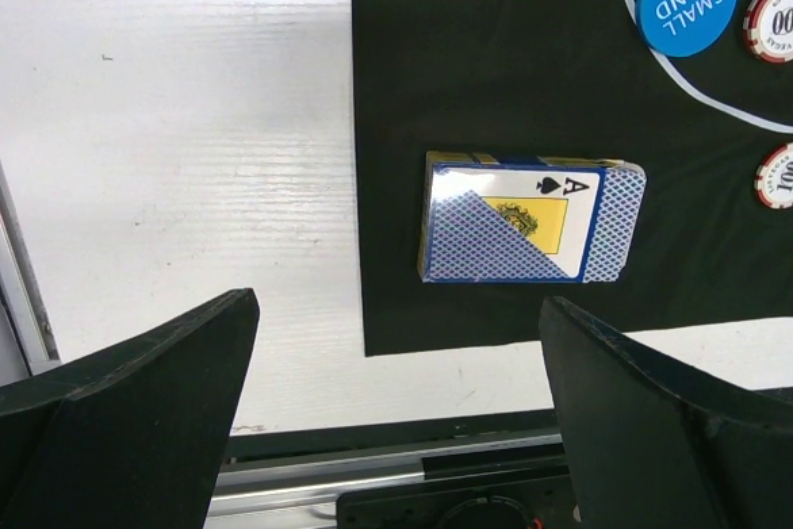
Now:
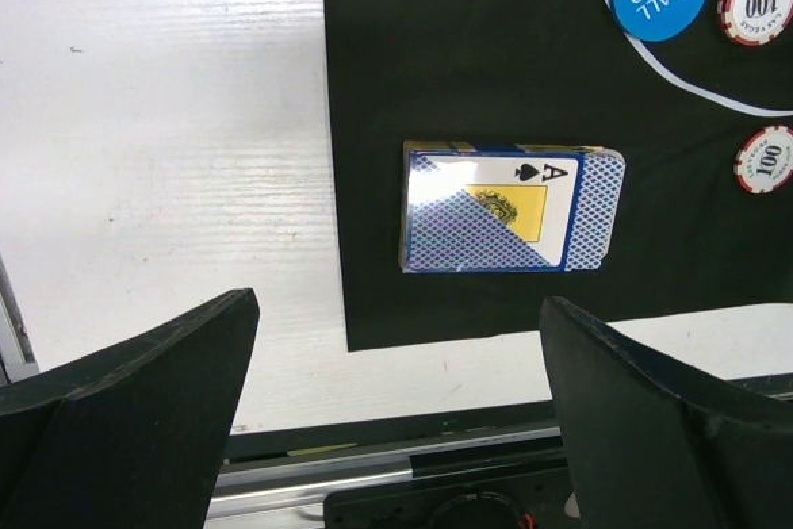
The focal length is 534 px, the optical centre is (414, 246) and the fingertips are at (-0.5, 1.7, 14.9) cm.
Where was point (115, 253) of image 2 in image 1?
[139, 256]
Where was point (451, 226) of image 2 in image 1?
[471, 237]
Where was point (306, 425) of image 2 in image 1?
[322, 427]
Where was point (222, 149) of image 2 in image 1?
[247, 156]
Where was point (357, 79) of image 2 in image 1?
[383, 89]
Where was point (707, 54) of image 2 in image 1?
[731, 71]
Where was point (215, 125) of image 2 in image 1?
[241, 133]
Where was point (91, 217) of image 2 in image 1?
[117, 220]
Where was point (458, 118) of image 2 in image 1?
[481, 130]
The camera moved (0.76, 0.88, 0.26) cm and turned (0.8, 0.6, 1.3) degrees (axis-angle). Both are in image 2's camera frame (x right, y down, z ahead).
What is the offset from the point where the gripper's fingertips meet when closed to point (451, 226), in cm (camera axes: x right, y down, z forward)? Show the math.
Match in image 1: (471, 237)
Lens distortion: small
Without the rotation = (471, 237) rotated by (-0.8, -0.6, -1.3) degrees = (465, 243)
Shift in y = 243 − 226 = 17 px
Pixels from centre = 243 − 246 = -3 px
Depth = (focal length × move down − pixels from centre × move ahead) ÷ shift = (534 × 0.88 − (-3) × 0.26) ÷ 17 = (469.92 − (-0.78)) ÷ 17 = 470.7 ÷ 17 = 27.7 cm
Right of the camera = (x − centre x) × depth ÷ focal length = (451 − 414) × 27.7 ÷ 534 = 1.9 cm
Down from the camera = (y − centre y) × depth ÷ focal length = (226 − 246) × 27.7 ÷ 534 = -1.0 cm
Offset = (right, down, depth) − fingertips = (1.9, -1.0, 27.7) − (-0.5, 1.7, 14.9) = (2.4, -2.7, 12.8) cm
Would the fingertips close on that exact spot? no
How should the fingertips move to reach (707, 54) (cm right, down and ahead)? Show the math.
Match in image 1: (731, 71)
Lens distortion: small
Without the rotation = (731, 71) rotated by (-0.8, -0.6, -1.3) degrees = (718, 73)
Shift in y = 73 − 54 = 19 px
Pixels from centre = 73 − 246 = -173 px
Depth = (focal length × move down − pixels from centre × move ahead) ÷ shift = (534 × 0.88 − (-173) × 0.26) ÷ 19 = (469.92 − (-44.98)) ÷ 19 = 514.9 ÷ 19 = 27.1 cm
Right of the camera ≈ 15.1 cm
Down from the camera ≈ -9.9 cm
Offset = (right, down, depth) − fingertips = (15.1, -9.9, 27.1) − (-0.5, 1.7, 14.9) = (15.6, -11.6, 12.2) cm
Would the fingertips close on that exact spot? no
